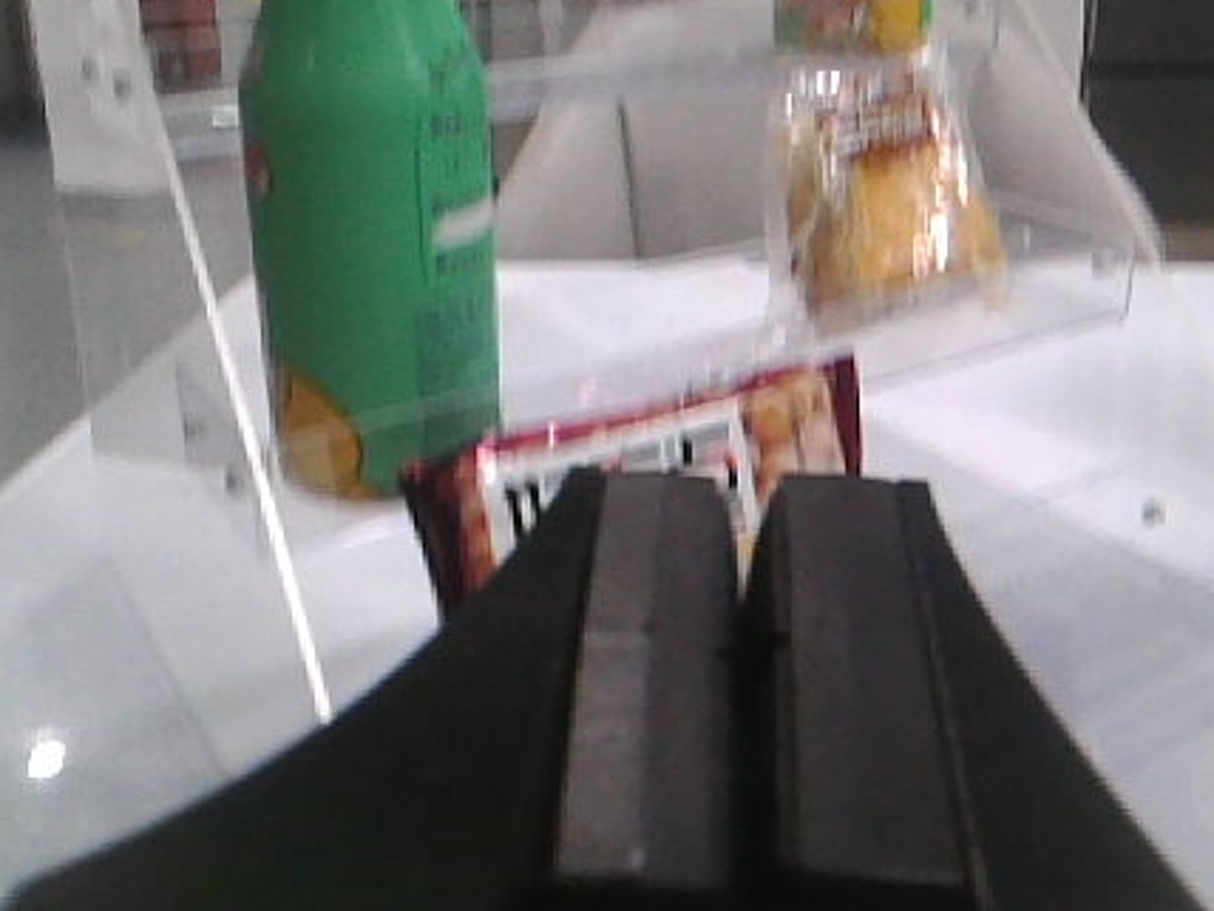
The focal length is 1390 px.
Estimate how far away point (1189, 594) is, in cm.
53.5
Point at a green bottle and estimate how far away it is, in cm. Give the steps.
Pixel: (364, 86)
Edge pixels: (241, 109), (484, 89)
Apparent span = sqrt((484 - 241)^2 + (109 - 89)^2) = 244 px
Physical span ≈ 6.2 cm
Distance from the camera = focal length * physical span / apparent span = 1390 * 6.2 / 244 = 35.3 cm
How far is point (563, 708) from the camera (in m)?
0.082
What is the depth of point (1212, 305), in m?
0.865
